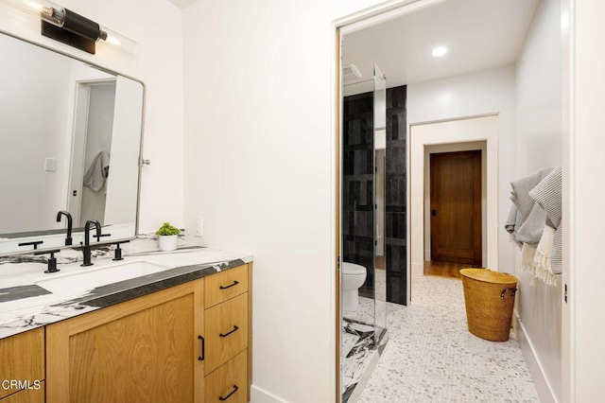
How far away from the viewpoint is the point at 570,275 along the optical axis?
88 cm

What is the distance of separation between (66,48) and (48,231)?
936 millimetres

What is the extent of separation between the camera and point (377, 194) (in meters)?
2.56

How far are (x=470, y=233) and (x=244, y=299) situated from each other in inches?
179

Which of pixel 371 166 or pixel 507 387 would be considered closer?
pixel 507 387

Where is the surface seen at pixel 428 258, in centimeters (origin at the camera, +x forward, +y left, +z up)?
(507, -234, -106)

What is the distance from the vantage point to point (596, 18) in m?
0.85

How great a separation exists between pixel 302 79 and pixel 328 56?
7.0 inches

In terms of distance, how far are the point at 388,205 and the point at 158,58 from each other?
263 centimetres

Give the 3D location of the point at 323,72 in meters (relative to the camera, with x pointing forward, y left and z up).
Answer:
(1.39, -0.11, 0.66)

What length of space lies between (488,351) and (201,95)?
2932 millimetres

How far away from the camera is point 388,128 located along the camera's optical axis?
3271 millimetres

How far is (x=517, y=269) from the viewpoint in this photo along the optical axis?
2.53 metres

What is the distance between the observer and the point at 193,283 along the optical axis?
1.28 m

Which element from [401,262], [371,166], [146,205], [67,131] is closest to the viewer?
[67,131]

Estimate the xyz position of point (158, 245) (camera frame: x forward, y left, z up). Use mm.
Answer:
(1815, 958, -292)

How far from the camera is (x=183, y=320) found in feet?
4.10

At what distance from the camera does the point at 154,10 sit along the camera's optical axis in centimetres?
180

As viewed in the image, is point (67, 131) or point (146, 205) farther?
point (146, 205)

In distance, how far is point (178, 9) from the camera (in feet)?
6.40

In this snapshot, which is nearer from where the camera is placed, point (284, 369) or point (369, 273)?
point (284, 369)

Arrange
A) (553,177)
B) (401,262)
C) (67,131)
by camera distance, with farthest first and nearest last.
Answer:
(401,262), (67,131), (553,177)

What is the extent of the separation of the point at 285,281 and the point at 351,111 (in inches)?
62.8
